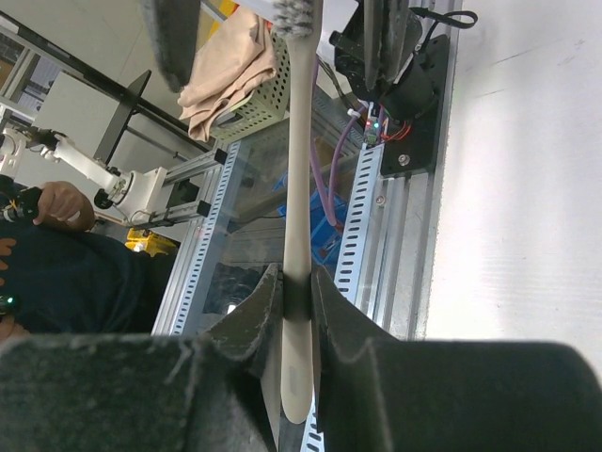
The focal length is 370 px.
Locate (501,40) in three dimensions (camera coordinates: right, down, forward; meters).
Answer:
(0.228, -0.215, 0.413)

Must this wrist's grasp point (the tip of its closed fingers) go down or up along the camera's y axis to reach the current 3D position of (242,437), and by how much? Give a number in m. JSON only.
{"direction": "down", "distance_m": 0.018}

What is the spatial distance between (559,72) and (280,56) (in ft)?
1.42

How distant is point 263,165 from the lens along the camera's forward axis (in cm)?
77.5

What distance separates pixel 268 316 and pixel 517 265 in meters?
0.30

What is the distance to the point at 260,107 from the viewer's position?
652 mm

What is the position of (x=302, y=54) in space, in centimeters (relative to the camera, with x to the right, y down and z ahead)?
(0.0, -5.3, 11.1)

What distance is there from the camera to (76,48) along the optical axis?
2.05 m

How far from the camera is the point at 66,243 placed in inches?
38.99

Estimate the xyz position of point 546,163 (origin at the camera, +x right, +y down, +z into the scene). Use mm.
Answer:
(221, -59, 328)

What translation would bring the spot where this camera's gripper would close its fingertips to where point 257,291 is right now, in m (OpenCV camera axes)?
(-0.012, 0.001, -0.040)

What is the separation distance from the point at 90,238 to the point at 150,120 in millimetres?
1399

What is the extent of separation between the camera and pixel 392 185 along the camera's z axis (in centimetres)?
44.9

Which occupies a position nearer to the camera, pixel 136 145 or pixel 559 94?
pixel 559 94

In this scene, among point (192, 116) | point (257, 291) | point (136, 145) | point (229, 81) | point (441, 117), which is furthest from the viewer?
point (136, 145)

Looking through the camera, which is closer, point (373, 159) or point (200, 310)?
point (373, 159)

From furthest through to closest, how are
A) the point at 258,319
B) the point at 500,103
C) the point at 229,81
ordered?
the point at 229,81
the point at 500,103
the point at 258,319

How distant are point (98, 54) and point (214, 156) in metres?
1.88

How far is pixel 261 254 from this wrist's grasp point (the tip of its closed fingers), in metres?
0.58

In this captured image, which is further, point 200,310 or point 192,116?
point 192,116

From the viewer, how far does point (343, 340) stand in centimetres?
7.4

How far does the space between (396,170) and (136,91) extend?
197.6cm

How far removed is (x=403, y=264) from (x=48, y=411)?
38.8cm

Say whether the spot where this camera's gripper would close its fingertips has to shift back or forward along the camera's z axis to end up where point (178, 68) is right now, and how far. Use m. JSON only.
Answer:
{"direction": "back", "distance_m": 0.051}

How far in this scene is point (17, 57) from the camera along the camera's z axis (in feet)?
6.42

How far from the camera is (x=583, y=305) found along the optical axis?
0.27 m

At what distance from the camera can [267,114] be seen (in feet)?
2.20
